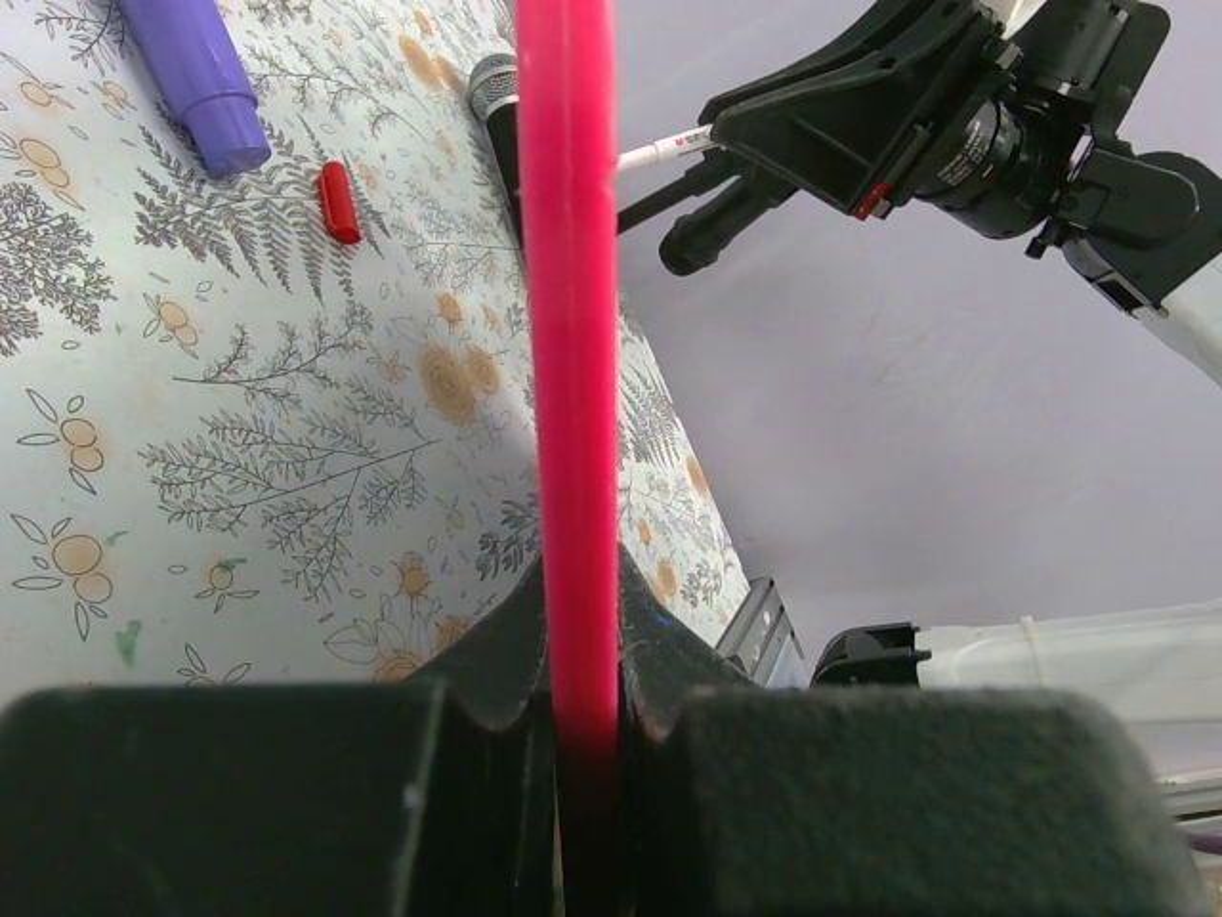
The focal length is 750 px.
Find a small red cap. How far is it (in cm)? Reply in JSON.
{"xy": [338, 201], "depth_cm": 35.2}
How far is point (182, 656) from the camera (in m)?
0.215
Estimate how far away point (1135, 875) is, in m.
0.030
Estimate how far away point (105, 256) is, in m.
0.241
